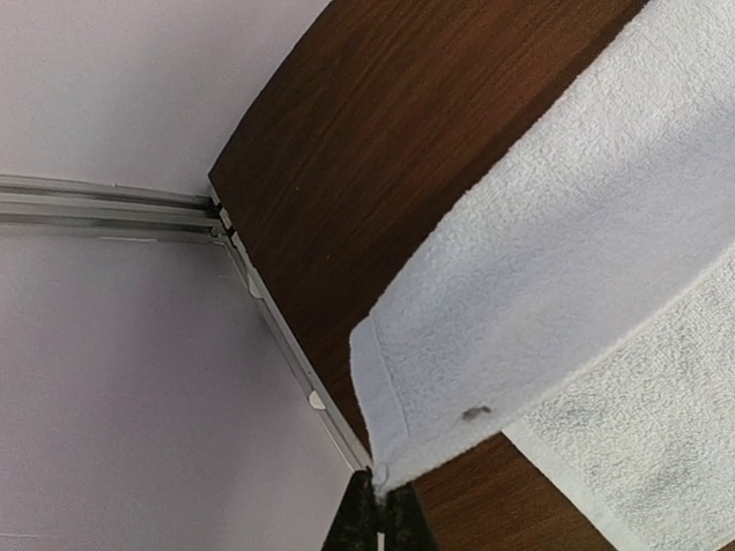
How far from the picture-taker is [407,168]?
7.87 inches

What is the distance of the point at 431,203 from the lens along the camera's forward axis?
0.192m

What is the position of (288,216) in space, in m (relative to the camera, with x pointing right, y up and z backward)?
(-0.051, 0.038, -0.247)

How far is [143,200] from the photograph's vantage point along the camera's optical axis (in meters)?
0.279

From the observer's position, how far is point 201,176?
31.0cm

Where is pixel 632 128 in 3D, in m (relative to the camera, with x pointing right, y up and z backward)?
(0.114, 0.065, -0.134)

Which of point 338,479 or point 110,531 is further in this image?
point 338,479

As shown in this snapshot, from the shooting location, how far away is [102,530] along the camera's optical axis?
135mm

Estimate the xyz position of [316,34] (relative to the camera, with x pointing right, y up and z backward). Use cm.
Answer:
(-3.7, 17.1, -23.8)

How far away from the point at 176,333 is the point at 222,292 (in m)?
0.066

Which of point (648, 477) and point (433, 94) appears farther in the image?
point (433, 94)

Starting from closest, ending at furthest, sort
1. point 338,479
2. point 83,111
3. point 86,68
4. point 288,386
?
point 86,68
point 83,111
point 338,479
point 288,386

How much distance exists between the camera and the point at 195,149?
0.284 m

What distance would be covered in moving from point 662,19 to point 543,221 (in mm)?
123

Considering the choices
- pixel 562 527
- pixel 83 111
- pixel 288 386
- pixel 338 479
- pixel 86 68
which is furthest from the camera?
pixel 288 386

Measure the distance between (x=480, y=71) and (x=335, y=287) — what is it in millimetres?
144

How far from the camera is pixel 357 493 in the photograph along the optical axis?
7.7cm

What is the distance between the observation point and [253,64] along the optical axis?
250 millimetres

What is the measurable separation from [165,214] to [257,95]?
121mm

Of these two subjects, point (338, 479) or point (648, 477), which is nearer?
point (648, 477)

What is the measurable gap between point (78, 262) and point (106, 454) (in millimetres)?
139

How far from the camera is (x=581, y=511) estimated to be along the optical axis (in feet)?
0.469

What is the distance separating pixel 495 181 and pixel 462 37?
0.088 metres
